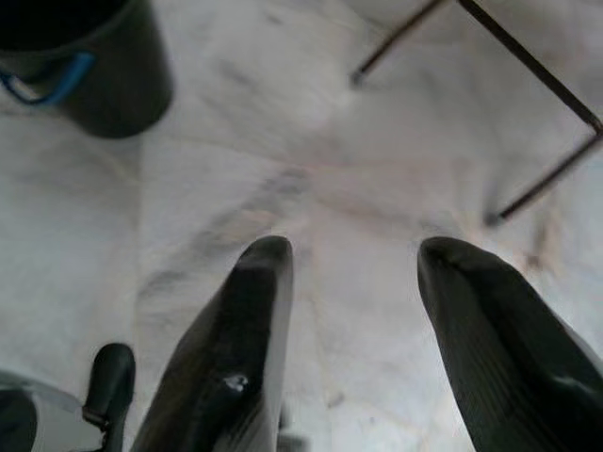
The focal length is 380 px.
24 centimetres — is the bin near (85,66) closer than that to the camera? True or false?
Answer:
false
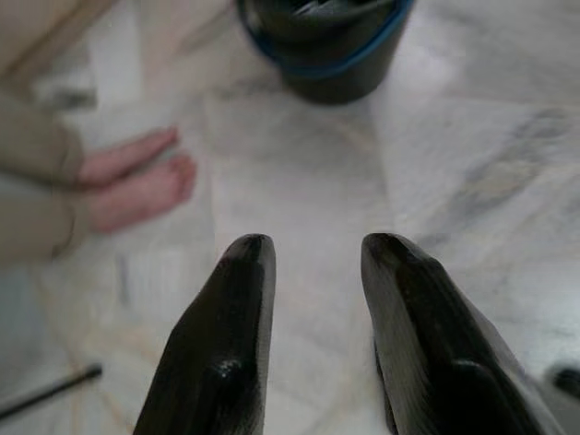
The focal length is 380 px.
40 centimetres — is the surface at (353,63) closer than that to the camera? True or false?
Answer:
false
